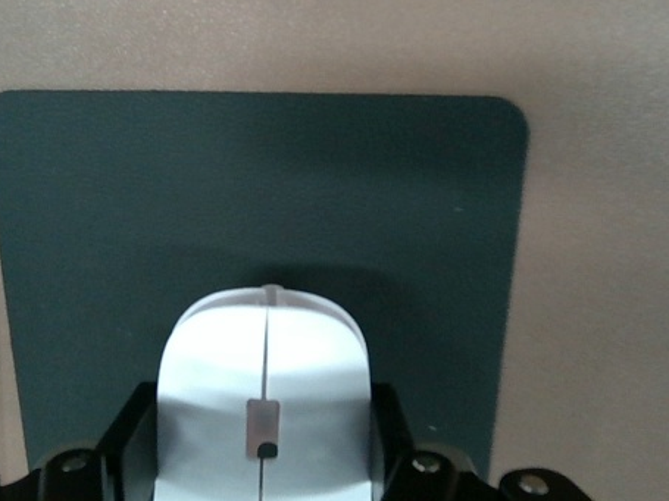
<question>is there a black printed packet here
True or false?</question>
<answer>False</answer>
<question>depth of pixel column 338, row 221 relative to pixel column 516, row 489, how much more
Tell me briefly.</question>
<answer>5.6 cm behind.</answer>
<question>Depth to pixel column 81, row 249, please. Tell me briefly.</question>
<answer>I'd say 17.3 cm.</answer>
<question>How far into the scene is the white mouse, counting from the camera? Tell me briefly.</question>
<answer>Around 13.3 cm.</answer>
